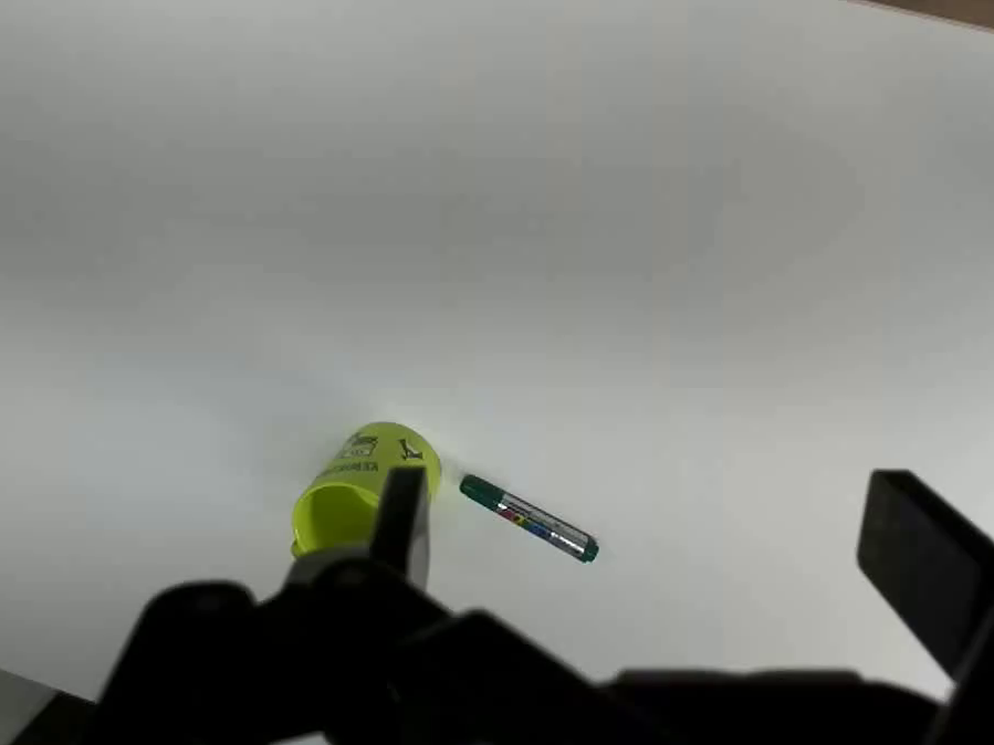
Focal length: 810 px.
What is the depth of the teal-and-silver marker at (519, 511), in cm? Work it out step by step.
Physical size ≈ 12.2 cm
Endpoints: (461, 479), (596, 554)
Size in pixels = √((596 − 461)² + (554 − 479)²) = 154 px
Depth = focal length × physical size ÷ size in pixels = 810 × 12.2 ÷ 154 = 64.2 cm
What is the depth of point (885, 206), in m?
0.494
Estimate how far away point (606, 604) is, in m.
0.673
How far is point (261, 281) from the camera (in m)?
0.613
